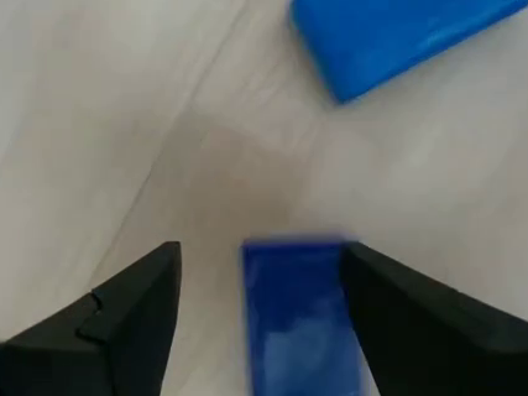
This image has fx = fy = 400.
Operator: In order to align with the brighter blue block @ column 416, row 20, should the arm translate left or right?
Robot: right
Operator: The small navy block @ column 298, row 323, left or right of the fingertips, and how much?
Robot: right: 1.0 centimeters
Operator: Would the hand remain short of the brighter blue block @ column 416, row 20 following a 1 centimeter forward move along its axis? Reply YES or NO.
Robot: YES
Operator: Up-down offset from the TCP line to the small navy block @ column 298, row 323, per the wrist camera?
Robot: down: 2.1 centimeters
Operator: Find the gripper-frame vertical offset from the pointing axis to the brighter blue block @ column 416, row 20.
Robot: up: 6.1 centimeters
